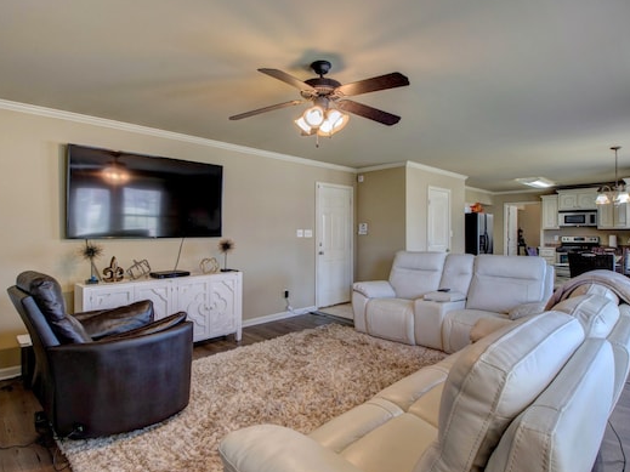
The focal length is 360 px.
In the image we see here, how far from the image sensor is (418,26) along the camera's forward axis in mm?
1974

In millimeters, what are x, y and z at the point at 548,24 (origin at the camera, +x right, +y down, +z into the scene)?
(1270, -1150, 1937)

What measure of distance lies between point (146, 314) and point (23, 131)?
2.02 meters

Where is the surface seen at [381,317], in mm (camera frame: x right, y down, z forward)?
(759, 919, 4092)

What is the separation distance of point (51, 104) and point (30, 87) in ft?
1.33

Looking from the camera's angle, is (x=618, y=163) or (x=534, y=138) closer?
(x=534, y=138)

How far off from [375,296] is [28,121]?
3.86m

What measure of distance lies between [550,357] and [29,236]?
4.01 metres

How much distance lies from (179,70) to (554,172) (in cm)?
659

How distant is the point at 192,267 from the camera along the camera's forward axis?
4409mm

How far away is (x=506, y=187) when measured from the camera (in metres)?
8.54

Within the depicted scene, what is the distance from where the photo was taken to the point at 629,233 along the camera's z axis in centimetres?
719

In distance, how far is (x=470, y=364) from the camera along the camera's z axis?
857 millimetres

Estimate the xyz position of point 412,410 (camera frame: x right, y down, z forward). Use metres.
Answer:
(0.44, 0.79, 1.63)

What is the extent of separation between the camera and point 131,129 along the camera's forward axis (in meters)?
3.91

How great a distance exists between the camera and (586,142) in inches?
172

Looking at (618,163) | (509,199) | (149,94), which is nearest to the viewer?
(149,94)

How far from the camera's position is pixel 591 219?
24.4 feet

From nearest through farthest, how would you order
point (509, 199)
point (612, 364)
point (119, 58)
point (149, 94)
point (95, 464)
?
point (612, 364) → point (95, 464) → point (119, 58) → point (149, 94) → point (509, 199)

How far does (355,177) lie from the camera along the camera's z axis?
639 cm

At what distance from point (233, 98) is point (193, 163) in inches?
56.3

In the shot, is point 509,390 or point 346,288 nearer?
point 509,390

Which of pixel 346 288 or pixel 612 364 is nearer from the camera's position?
pixel 612 364
